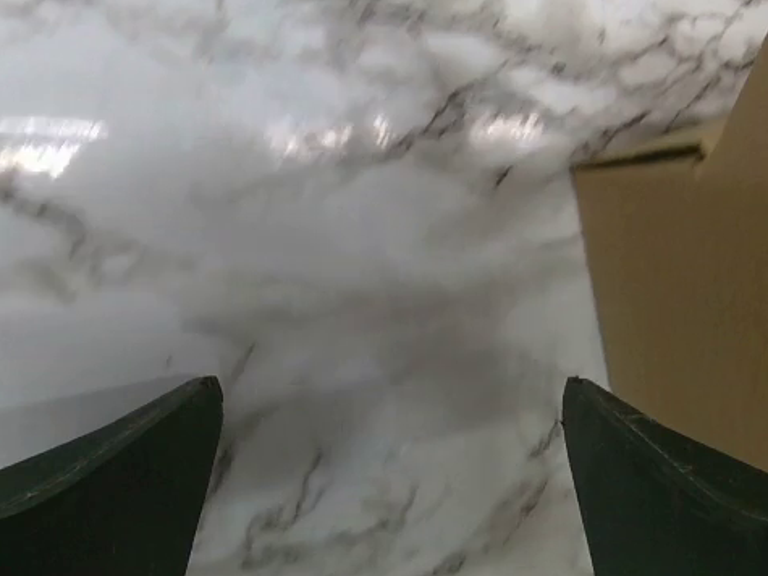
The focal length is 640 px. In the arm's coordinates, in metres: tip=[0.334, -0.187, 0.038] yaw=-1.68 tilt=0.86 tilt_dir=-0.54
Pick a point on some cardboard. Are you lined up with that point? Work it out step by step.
Cardboard: pixel (759, 246)
Going straight down, the gripper lands at: (354, 376)
Gap right in the picture ~ 0.064 m
Gap up in the picture ~ 0.034 m
Picture right, in the arm's axes = (cos(yaw), sin(yaw)) = (cos(-1.68), sin(-1.68)) = (-0.109, -0.994)
Picture up, in the arm's axes = (-sin(yaw), cos(yaw)) = (0.994, -0.109)
Move = gap right * picture right + gap up * picture up = 0.064 * (-0.109, -0.994) + 0.034 * (0.994, -0.109) = (0.027, -0.067) m
New position = tip + move = (0.334, -0.187) + (0.027, -0.067) = (0.361, -0.254) m
Distance to move = sqrt(0.027**2 + (-0.067)**2) = 0.072 m
Lined up (within 0.02 m)? 0.072 >= 0.02, so no
